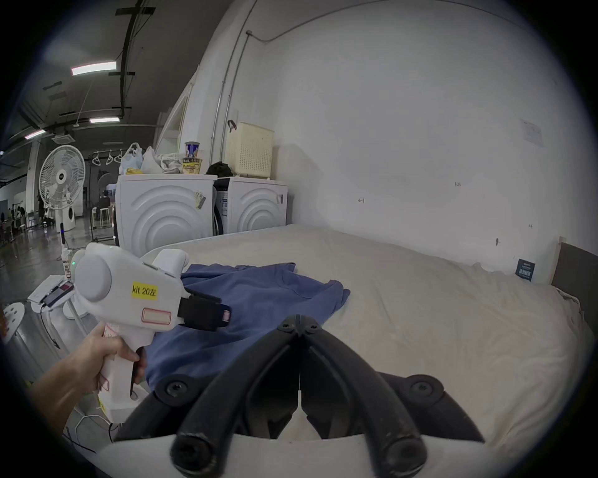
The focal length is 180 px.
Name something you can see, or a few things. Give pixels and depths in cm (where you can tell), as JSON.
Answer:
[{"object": "shirt", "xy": [258, 291], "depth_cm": 37.8}, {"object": "fan", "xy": [61, 177]}, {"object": "basket", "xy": [249, 155], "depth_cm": 130.9}]

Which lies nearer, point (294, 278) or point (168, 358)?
point (168, 358)

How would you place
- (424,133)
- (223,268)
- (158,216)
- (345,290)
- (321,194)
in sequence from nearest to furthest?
1. (345,290)
2. (223,268)
3. (158,216)
4. (424,133)
5. (321,194)

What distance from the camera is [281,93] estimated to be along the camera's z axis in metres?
1.47

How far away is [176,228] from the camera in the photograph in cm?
79.7

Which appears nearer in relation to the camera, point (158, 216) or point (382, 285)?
point (382, 285)

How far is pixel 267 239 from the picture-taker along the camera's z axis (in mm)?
865

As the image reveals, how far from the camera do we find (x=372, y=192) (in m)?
1.11

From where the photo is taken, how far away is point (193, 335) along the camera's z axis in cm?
23.1

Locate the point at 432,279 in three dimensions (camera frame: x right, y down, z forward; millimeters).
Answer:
(477, 145, 503)

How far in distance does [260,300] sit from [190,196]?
0.78 meters

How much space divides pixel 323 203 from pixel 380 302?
1.09m

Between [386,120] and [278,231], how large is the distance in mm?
1069

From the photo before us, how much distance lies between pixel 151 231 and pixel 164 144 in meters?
4.59

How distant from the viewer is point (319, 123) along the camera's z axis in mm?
1275

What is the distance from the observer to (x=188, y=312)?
0.17m

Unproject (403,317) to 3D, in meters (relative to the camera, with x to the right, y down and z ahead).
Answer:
(0.231, 0.174, 0.323)

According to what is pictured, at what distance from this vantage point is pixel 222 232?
1081 mm
